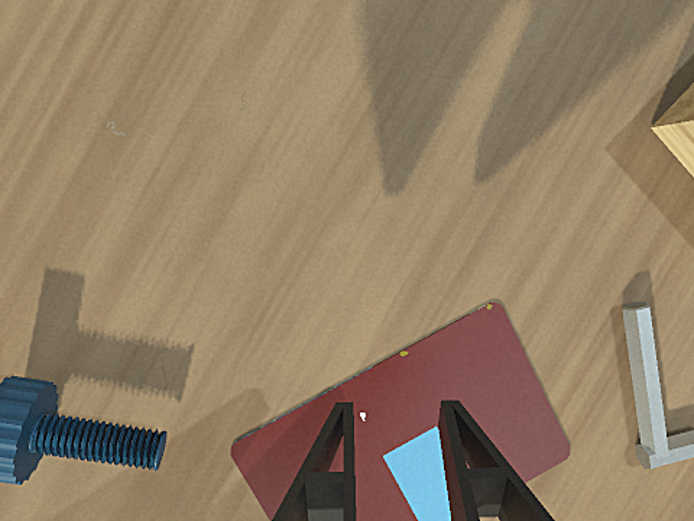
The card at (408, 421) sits 163 millimeters from the camera.
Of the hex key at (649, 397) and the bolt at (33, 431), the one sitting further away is the hex key.
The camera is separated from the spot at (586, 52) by 156 millimeters.
